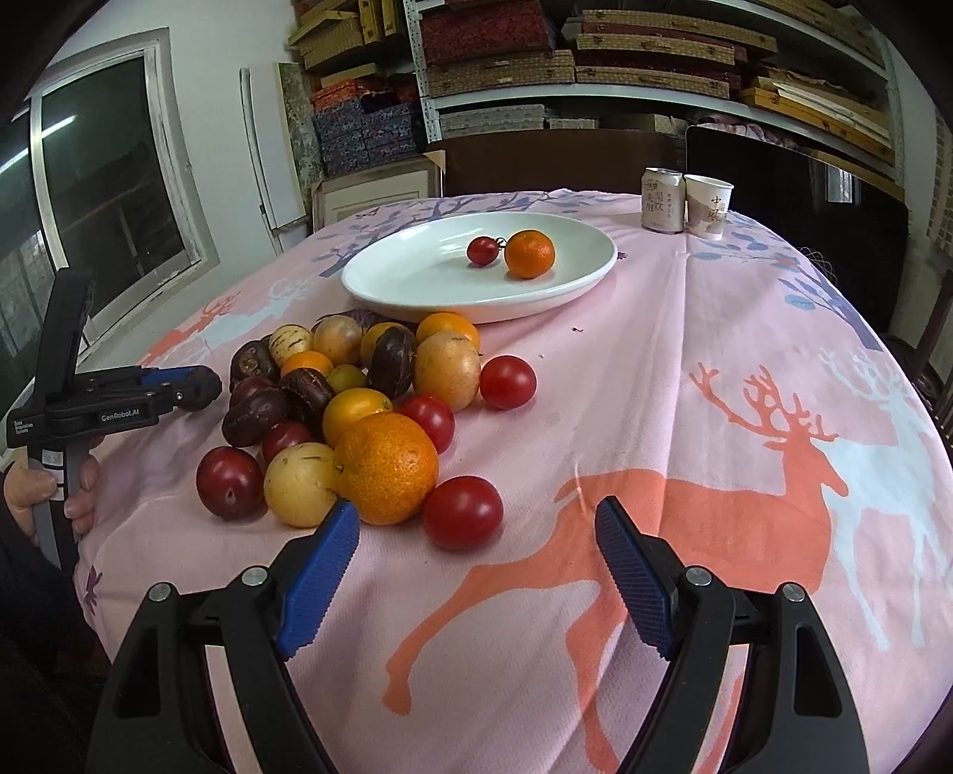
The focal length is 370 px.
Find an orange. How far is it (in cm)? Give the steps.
Location: (385, 458)
Opposite edges: (349, 428), (421, 505)
Apparent span = sqrt((421 - 349)^2 + (505 - 428)^2) = 105 px
True span: about 4.1 cm
Distance from the camera = focal length * true span / apparent span = 370 * 4.1 / 105 = 14.4 cm
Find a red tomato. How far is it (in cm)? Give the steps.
Location: (507, 380)
Opposite edges: (480, 382), (536, 382)
Apparent span = 536 - 480 = 56 px
True span: about 3.0 cm
Distance from the camera = focal length * true span / apparent span = 370 * 3.0 / 56 = 19.8 cm
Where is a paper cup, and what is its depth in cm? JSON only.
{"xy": [706, 194], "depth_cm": 35.2}
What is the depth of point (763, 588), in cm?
9.7
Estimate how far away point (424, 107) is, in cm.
104.2
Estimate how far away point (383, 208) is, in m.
0.716
